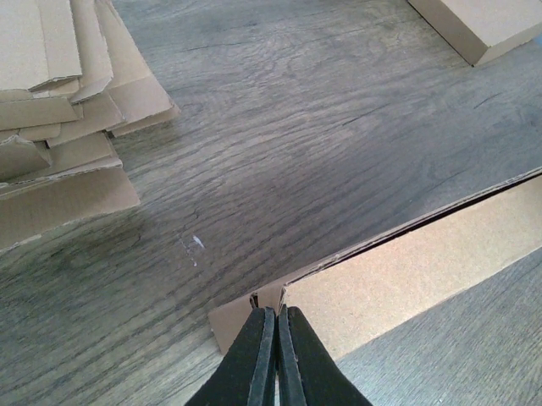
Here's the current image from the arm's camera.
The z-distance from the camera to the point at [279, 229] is 27 centimeters.
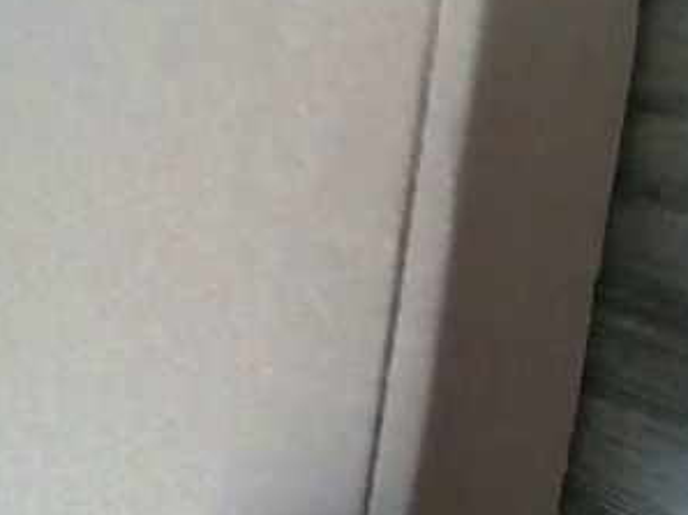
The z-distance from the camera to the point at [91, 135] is 13 centimeters.
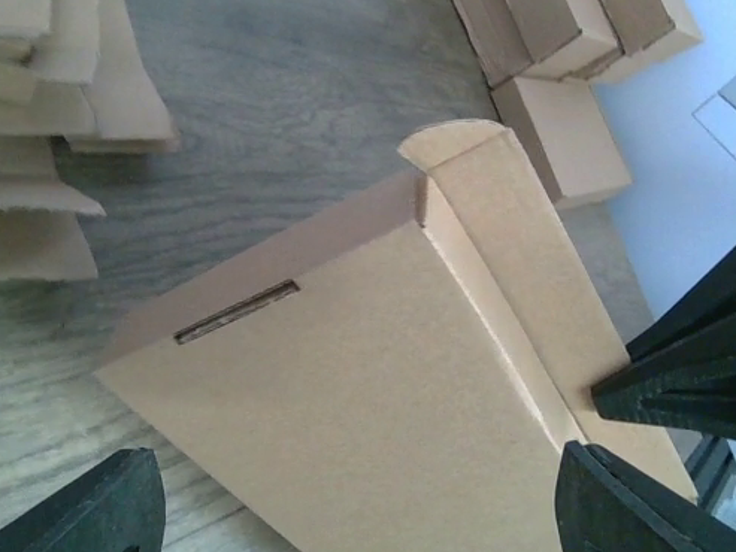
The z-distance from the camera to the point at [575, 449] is 9 centimeters.
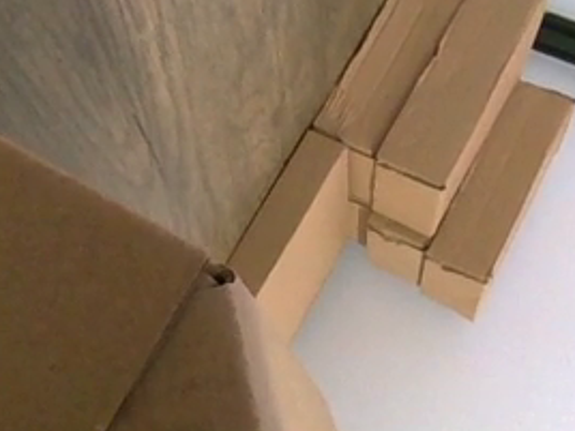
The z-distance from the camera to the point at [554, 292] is 81 centimeters.
